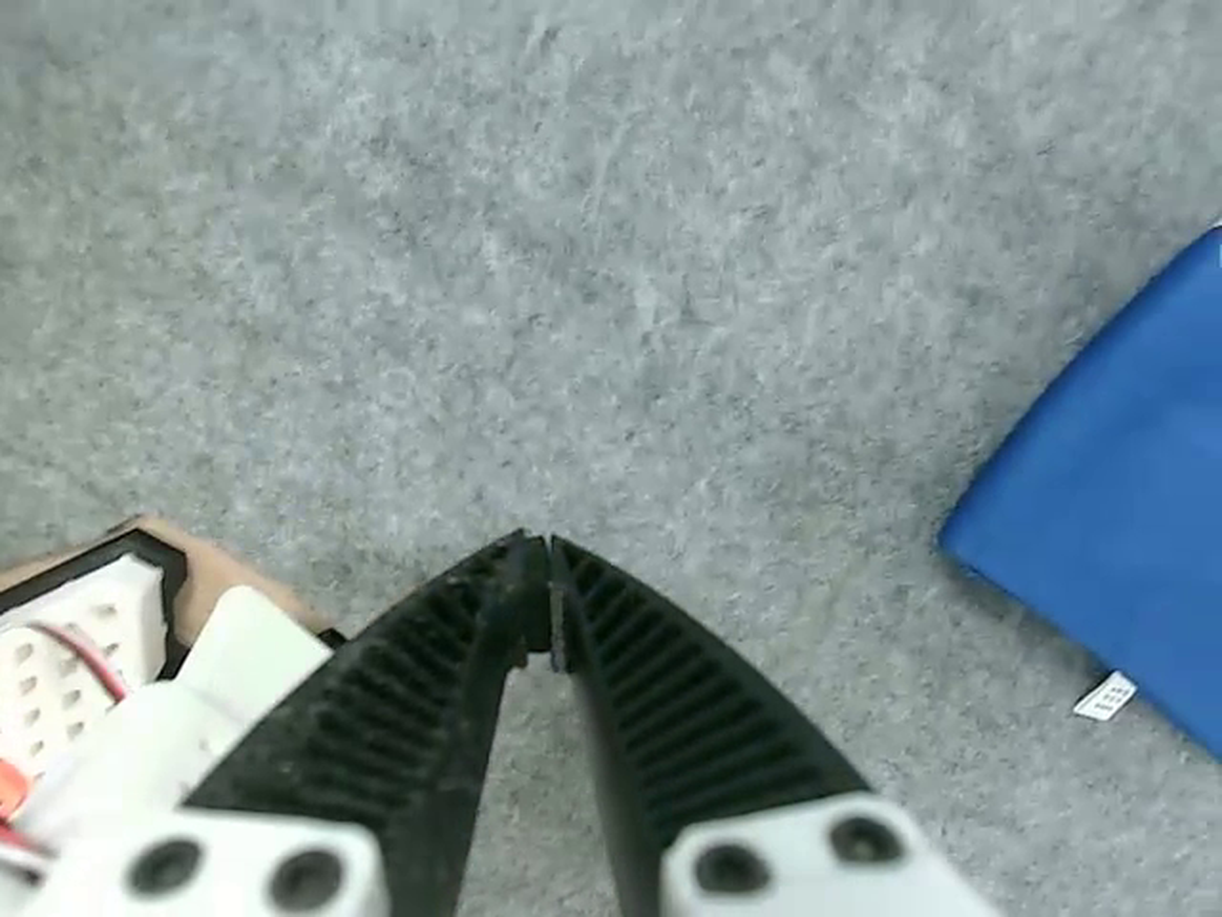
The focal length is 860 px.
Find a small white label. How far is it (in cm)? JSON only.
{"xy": [1102, 696], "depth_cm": 26.7}
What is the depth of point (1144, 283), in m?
0.23
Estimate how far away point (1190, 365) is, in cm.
23.1
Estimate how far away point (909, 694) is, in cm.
25.9
